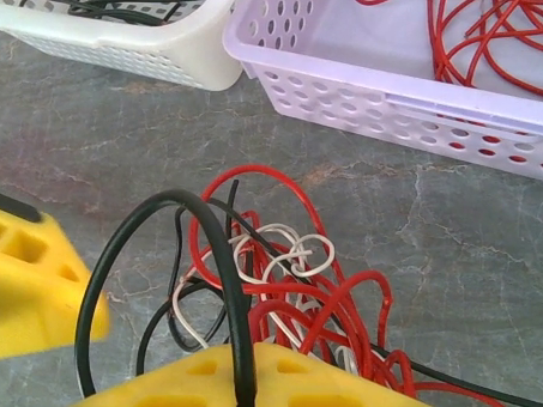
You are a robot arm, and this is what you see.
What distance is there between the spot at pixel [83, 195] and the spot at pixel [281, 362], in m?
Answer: 0.288m
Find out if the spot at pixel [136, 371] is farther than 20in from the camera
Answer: nope
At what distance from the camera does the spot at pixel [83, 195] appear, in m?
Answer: 0.333m
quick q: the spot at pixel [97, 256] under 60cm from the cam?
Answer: yep
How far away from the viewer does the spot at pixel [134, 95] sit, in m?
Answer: 0.356m
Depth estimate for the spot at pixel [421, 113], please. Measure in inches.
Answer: 9.4in
